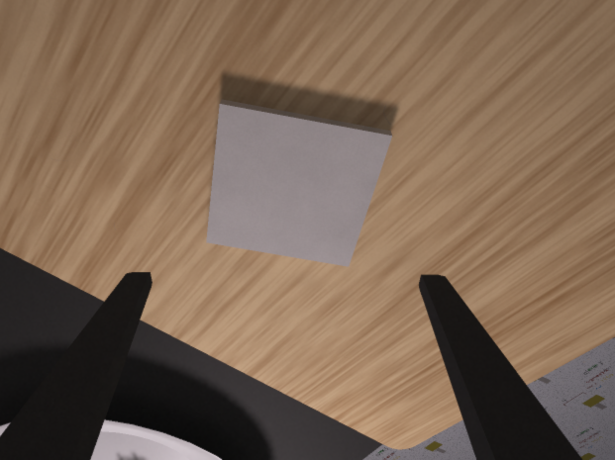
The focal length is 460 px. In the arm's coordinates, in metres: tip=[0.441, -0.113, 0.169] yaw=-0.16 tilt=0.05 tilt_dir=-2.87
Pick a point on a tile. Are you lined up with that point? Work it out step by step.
Tile: pixel (292, 182)
Going straight down, the gripper lands at: (295, 145)
Offset right in the picture ≈ -0.001 m
Offset up in the picture ≈ -0.018 m
Picture right, in the arm's axes = (cos(yaw), sin(yaw)) = (cos(-0.16), sin(-0.16)) = (0.987, -0.159)
Picture up, in the arm's axes = (-sin(yaw), cos(yaw)) = (0.159, 0.987)
Move = offset right × picture right + offset up × picture up = -0.001 × (0.987, -0.159) + (-0.018) × (0.159, 0.987) = (-0.004, -0.018) m
Goal = tip + move = (0.441, -0.113) + (-0.004, -0.018) = (0.437, -0.131) m
Length of the move = √((-0.004)² + (-0.018)²) = 0.018 m
Lined up (within 0.02 m)? 0.018 < 0.02, so yes
